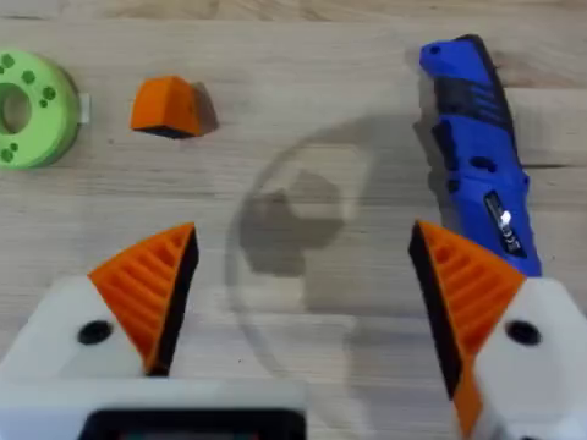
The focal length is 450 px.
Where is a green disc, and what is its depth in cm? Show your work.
Location: (7, 73)
Opposite edges: (16, 50), (16, 168)
Size in the image = 168 - 50 = 118 px
Physical size ≈ 8.6 cm
Distance = focal length × physical size / size in the image = 450 × 8.6 / 118 = 32.8 cm
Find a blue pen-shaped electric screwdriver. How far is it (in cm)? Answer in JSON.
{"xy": [472, 130], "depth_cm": 30.2}
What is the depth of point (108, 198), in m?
0.355
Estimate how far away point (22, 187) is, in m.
0.358
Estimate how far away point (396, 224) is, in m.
0.347
